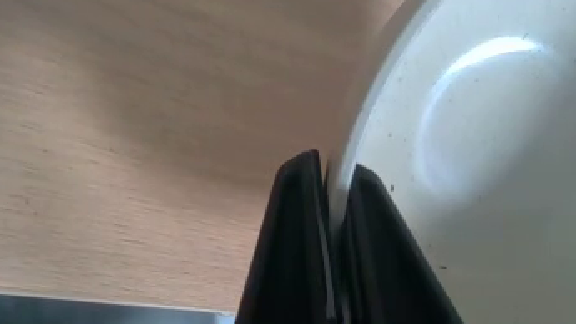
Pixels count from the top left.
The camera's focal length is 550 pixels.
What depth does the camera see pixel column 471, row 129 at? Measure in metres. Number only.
0.178
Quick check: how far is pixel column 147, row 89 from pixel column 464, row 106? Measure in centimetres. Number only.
9.9
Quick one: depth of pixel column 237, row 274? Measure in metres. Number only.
0.181
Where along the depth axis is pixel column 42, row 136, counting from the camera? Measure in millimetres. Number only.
146
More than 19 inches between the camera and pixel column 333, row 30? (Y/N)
N.
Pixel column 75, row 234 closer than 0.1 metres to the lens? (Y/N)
N.
